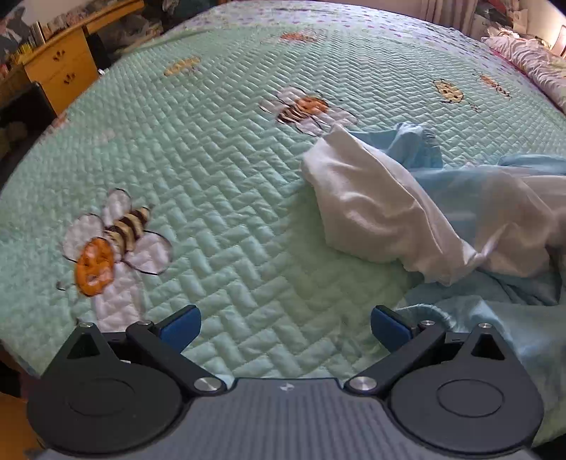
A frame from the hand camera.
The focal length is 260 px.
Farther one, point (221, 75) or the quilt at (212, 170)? Looks like point (221, 75).
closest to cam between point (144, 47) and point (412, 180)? It looks like point (412, 180) is nearer.
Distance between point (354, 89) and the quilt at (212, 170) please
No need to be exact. Around 28 centimeters, point to point.
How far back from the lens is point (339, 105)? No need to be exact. Depth: 35 centimeters.
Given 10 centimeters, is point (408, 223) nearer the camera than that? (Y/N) N.
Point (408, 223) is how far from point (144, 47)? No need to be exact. Roughly 94 centimeters.
